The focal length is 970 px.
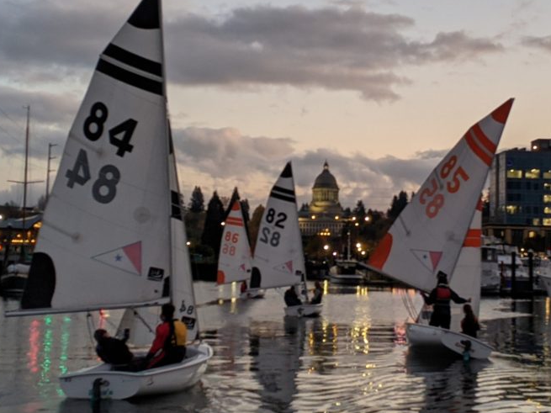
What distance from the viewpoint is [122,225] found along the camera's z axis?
70.1ft

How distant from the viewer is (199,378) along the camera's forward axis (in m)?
22.1

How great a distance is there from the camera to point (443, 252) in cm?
3075

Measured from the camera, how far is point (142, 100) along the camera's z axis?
21286 mm

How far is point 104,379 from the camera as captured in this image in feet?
64.9

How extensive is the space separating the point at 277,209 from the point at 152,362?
34.7 meters

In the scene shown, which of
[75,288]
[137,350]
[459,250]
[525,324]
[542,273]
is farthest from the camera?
[542,273]

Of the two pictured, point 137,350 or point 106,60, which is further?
point 137,350

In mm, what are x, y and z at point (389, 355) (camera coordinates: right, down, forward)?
(3566, 4637, 30249)

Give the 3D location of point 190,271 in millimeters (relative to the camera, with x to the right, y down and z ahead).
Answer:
(-1961, 1495, 22493)

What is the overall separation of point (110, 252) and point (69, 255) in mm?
876

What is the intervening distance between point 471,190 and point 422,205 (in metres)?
1.66

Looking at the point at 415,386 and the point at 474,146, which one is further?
the point at 474,146

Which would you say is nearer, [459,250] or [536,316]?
[459,250]

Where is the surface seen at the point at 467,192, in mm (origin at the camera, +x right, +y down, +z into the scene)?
(6184, -460, 31110)

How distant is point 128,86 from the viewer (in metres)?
21.2

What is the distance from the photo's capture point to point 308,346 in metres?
33.8

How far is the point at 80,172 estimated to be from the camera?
21.1 m

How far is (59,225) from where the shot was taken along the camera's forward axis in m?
21.1

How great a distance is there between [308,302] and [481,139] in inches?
885

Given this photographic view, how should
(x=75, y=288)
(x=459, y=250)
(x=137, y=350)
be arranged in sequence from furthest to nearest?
(x=459, y=250)
(x=137, y=350)
(x=75, y=288)

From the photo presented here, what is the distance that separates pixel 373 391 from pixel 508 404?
340 cm

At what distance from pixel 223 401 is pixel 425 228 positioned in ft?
41.5
